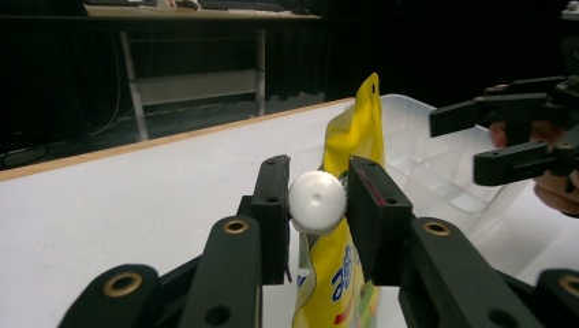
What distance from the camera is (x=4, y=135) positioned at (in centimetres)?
134.3

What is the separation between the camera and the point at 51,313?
25.9cm

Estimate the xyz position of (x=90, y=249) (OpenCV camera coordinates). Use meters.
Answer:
(-0.234, 0.100, 0.346)

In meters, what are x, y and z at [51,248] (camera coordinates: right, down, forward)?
(-0.259, 0.091, 0.319)

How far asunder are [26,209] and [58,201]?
0.130 feet

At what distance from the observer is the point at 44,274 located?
0.288m

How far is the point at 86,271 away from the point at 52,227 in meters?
0.077

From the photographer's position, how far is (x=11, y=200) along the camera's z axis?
350 millimetres

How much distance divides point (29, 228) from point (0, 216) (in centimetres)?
3.0

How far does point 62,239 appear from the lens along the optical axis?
336 mm

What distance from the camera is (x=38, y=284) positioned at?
0.905 feet

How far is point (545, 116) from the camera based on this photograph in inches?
9.91

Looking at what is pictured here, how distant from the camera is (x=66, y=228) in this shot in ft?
1.160
